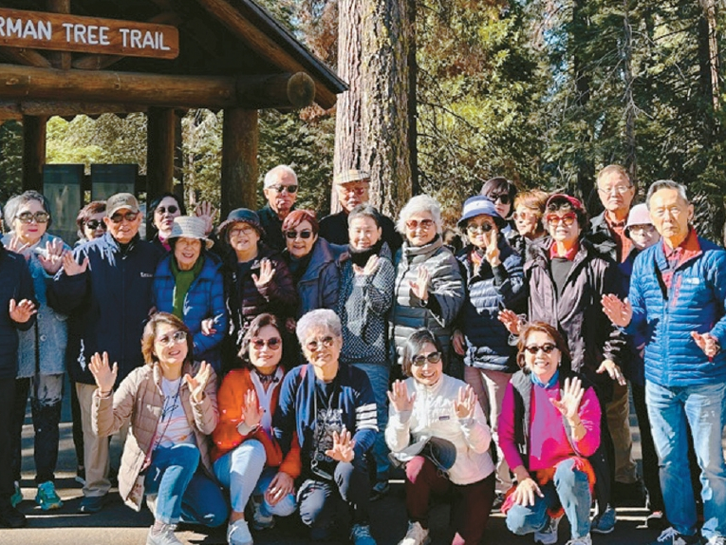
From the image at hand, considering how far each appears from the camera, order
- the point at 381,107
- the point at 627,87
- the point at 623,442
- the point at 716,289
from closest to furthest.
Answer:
the point at 716,289 < the point at 623,442 < the point at 381,107 < the point at 627,87

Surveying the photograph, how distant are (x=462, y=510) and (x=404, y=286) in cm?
134

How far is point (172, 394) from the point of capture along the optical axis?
5.41 m

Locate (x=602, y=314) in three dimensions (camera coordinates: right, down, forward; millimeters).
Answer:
(1335, 236, 5540)

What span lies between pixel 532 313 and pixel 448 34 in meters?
11.0

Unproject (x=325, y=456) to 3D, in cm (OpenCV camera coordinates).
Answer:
(-20, 98, 538)

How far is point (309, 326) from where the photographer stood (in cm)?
531

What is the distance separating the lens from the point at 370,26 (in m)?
9.31

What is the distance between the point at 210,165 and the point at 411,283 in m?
18.3

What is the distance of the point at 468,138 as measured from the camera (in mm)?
20019

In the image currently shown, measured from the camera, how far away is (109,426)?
5307mm

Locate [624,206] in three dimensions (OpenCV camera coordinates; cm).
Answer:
(157, -39, 593)

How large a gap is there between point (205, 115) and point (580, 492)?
2028cm

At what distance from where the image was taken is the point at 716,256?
16.3 ft

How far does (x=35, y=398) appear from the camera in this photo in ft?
19.8

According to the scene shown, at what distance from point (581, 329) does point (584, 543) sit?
115cm

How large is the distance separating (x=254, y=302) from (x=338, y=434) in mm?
1078

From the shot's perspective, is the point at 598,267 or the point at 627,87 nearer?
the point at 598,267

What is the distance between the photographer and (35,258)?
6006mm

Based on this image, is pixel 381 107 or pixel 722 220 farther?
pixel 722 220

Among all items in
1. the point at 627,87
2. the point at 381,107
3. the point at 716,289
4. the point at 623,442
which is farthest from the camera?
the point at 627,87

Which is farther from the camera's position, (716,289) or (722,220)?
(722,220)

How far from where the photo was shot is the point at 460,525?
16.8ft
